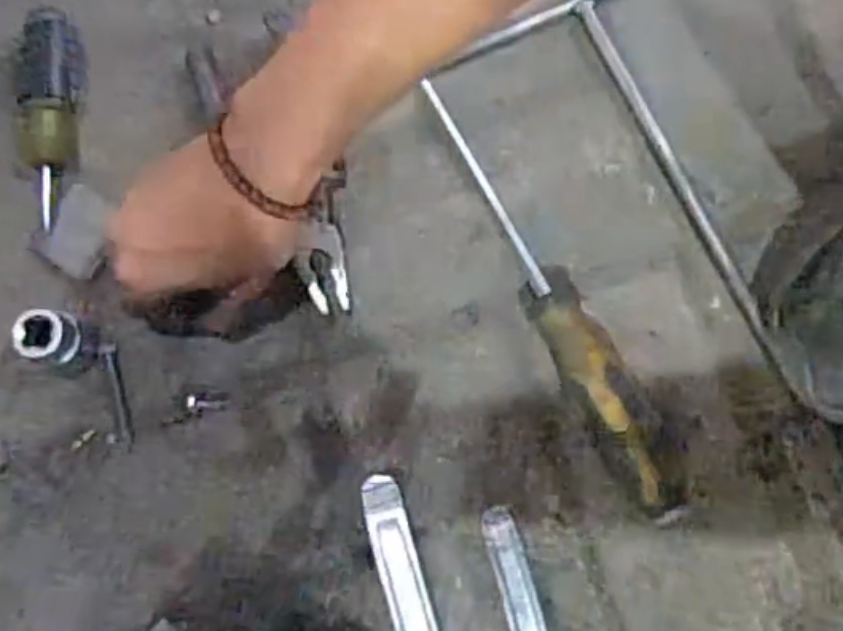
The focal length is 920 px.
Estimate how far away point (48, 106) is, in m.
0.513
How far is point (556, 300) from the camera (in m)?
0.469
